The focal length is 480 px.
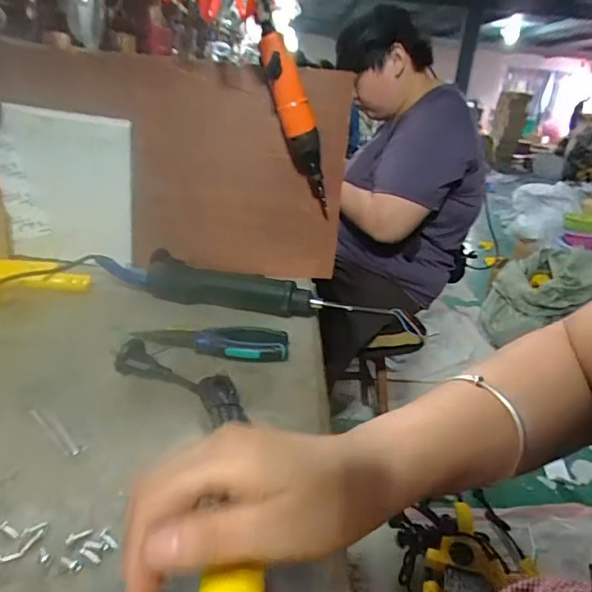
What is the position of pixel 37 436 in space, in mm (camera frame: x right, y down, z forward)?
(-193, 105, 356)

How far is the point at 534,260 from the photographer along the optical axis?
8.107 feet

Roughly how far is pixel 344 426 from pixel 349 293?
0.727 metres

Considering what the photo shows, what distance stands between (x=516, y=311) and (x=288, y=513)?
7.076 ft

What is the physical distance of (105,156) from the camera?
24.39 inches

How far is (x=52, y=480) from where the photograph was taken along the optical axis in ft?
1.053

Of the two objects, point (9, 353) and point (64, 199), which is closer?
point (9, 353)

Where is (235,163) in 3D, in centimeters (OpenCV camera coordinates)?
(-8.4, -18.3, 65.9)

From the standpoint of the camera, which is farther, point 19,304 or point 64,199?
point 64,199

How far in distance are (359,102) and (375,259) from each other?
1.306 feet

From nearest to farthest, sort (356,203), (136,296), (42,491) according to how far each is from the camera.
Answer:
(42,491) < (136,296) < (356,203)

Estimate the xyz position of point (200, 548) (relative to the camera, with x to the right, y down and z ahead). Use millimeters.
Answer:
(-39, 102, 193)

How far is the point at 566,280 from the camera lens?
199.6 cm

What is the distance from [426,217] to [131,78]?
2.294 ft

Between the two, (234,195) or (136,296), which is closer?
(136,296)

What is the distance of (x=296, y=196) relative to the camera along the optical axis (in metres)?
0.675

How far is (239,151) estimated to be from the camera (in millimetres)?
645

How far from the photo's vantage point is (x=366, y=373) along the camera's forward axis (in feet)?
5.777

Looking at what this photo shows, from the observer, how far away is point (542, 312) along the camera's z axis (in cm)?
207.1

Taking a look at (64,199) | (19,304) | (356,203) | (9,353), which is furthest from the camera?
(356,203)

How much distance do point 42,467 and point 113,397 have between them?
0.083 meters

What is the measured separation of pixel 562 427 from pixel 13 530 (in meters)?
0.352

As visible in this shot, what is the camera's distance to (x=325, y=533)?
20.1 cm
